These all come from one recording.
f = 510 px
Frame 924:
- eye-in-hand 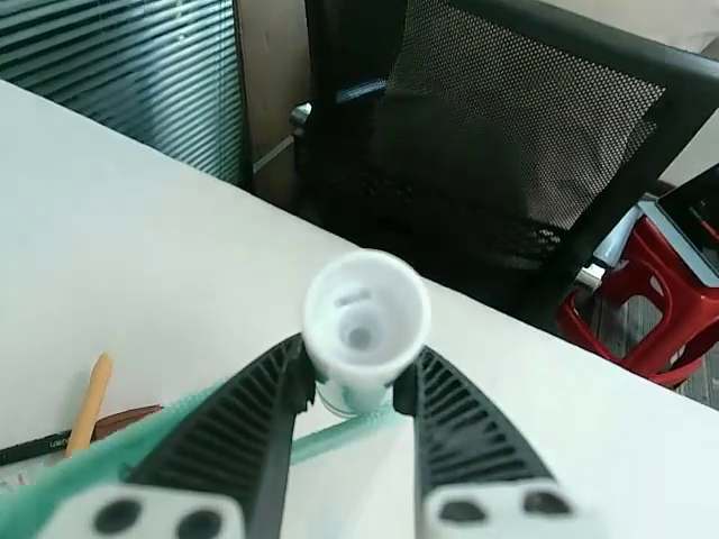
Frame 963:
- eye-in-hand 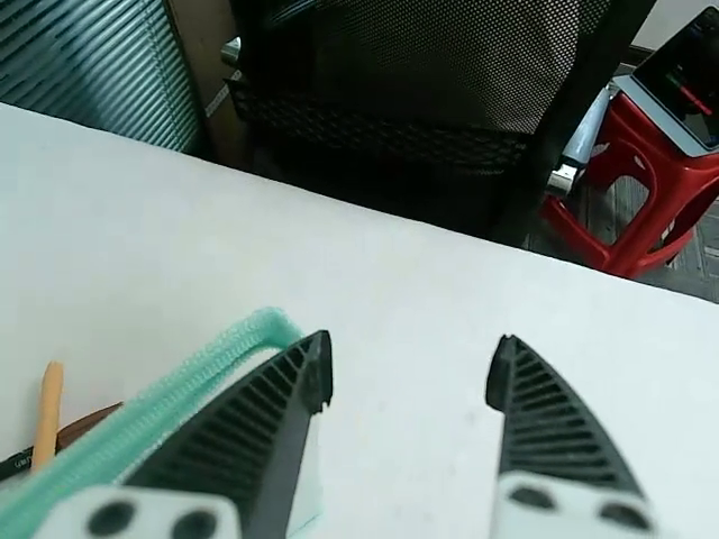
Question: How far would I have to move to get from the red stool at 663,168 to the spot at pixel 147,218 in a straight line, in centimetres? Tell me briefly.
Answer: Approximately 98.9 cm.

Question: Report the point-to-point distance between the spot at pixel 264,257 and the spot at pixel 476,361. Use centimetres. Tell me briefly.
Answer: About 18.1 cm.

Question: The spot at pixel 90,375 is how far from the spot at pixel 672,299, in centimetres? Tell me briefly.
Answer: About 43.7 cm.

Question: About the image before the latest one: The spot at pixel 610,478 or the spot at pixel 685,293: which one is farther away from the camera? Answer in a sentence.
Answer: The farther one is the spot at pixel 685,293.

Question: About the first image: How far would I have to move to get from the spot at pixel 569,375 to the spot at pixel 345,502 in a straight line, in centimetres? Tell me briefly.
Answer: Roughly 21.2 cm.

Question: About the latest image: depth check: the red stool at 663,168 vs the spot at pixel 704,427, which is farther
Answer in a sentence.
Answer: The more distant is the red stool at 663,168.

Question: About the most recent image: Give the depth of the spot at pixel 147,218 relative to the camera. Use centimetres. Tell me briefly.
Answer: Around 42.1 cm.

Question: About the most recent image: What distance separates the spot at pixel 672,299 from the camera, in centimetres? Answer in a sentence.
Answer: It's roughly 40.3 cm from the lens.

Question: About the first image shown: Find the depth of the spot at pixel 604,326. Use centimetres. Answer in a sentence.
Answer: It's roughly 141.1 cm from the lens.

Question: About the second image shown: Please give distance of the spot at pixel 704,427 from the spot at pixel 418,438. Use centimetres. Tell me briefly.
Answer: 19.9 cm or so.

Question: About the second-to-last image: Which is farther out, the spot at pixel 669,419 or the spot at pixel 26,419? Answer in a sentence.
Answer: The spot at pixel 669,419 lies farther out.

